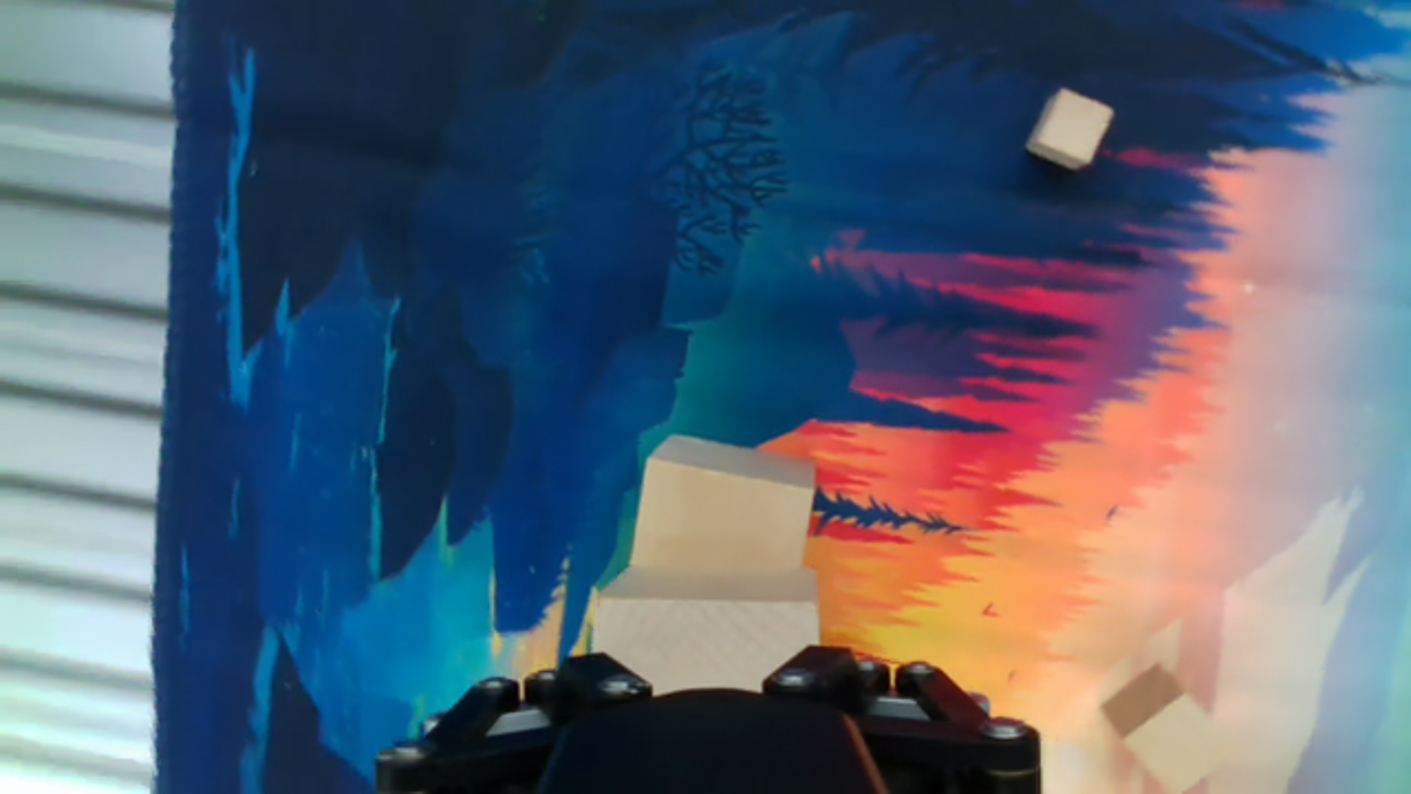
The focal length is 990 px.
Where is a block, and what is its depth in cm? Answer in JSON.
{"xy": [1074, 120], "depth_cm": 35.5}
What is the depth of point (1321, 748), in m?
0.40
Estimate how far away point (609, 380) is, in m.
0.40
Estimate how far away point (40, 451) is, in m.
0.43
